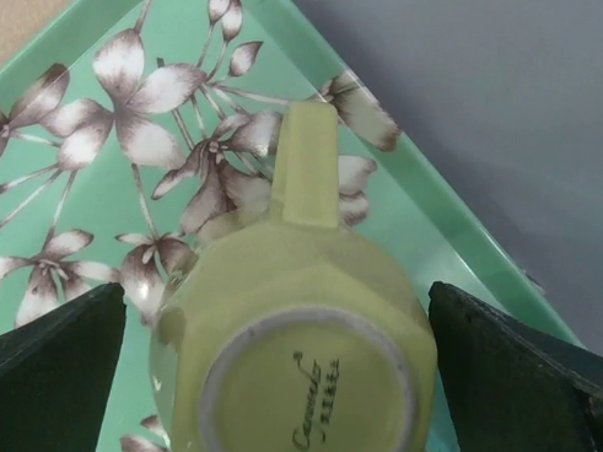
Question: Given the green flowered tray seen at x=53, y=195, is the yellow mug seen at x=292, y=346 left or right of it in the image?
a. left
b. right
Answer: b. right

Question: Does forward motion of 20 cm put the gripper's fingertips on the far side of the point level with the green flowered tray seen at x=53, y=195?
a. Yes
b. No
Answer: a. Yes

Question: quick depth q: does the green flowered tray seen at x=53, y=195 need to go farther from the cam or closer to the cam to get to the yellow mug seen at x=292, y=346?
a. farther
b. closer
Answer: b. closer

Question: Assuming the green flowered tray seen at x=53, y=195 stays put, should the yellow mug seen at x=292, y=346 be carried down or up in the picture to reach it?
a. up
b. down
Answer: a. up

